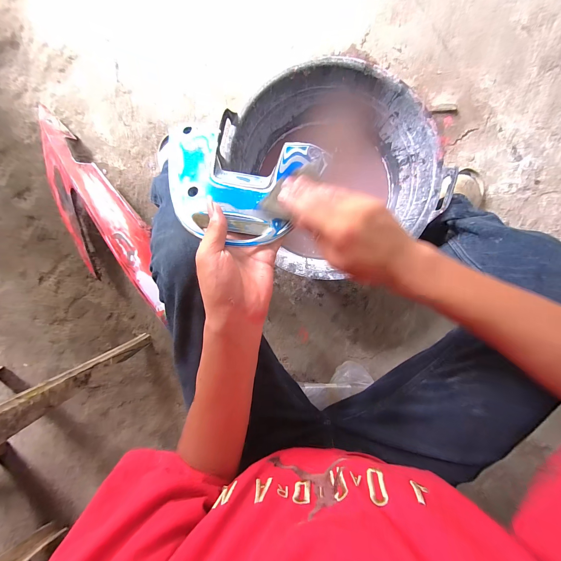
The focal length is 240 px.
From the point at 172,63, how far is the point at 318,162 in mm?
754

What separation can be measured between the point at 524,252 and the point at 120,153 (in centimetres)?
96.9

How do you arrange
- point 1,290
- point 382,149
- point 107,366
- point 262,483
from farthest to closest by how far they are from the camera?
point 1,290 → point 382,149 → point 107,366 → point 262,483

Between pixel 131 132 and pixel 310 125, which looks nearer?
pixel 310 125

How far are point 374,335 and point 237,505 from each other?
55.8cm

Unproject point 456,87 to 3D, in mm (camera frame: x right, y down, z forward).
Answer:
(522, -572, 718)

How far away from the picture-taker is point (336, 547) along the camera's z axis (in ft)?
0.58

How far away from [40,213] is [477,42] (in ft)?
4.68

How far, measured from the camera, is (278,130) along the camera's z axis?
0.62 m

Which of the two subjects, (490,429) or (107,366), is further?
(107,366)

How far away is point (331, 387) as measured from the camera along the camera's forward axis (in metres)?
0.54

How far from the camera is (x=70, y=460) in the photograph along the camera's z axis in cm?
71.1

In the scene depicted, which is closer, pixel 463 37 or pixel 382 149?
pixel 382 149

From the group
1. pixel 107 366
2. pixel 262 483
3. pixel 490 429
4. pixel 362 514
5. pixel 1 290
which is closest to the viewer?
pixel 362 514

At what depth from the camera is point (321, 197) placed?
0.26 meters

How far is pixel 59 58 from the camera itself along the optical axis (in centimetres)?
75.5

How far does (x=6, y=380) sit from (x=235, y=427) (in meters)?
0.84

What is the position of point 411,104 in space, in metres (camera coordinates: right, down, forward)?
(0.286, -0.383, 0.529)

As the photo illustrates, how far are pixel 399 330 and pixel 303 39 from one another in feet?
2.98

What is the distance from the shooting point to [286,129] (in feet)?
2.09

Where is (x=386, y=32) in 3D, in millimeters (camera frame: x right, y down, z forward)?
(317, -742, 725)

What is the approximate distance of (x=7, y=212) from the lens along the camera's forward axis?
76.7 cm

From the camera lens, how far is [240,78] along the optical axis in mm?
729
